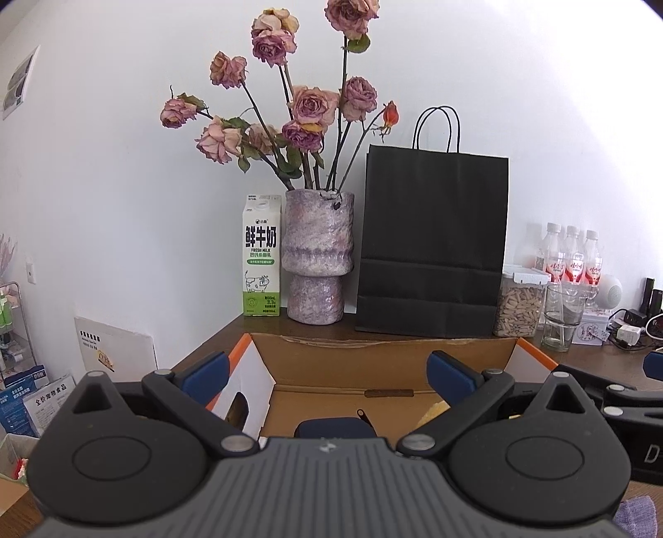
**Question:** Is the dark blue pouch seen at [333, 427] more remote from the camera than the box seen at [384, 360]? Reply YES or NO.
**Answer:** NO

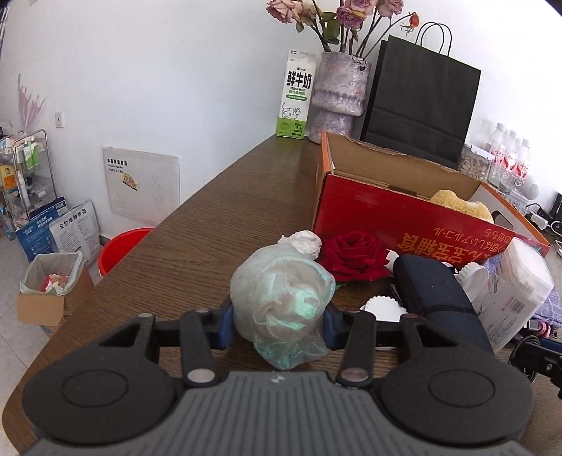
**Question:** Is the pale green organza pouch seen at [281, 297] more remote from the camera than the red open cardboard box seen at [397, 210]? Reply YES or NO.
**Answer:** NO

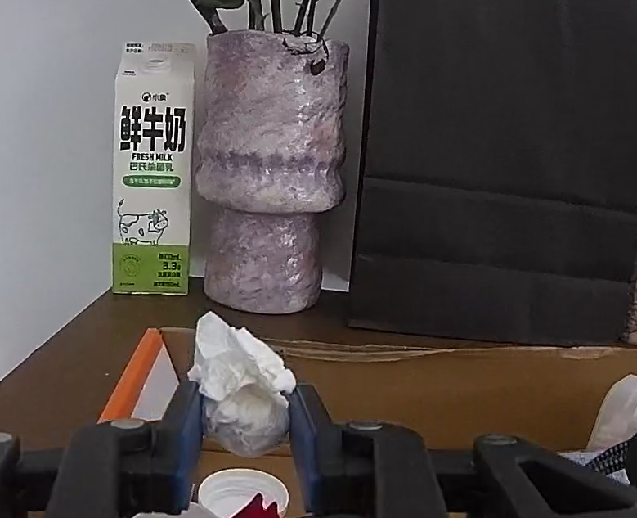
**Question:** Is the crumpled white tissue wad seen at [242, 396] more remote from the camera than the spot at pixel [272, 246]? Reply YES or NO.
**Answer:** NO

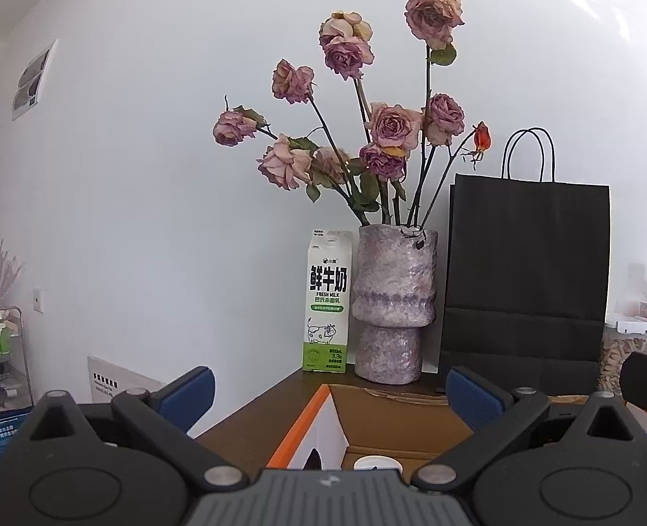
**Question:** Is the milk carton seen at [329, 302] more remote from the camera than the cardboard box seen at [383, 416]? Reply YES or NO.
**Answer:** YES

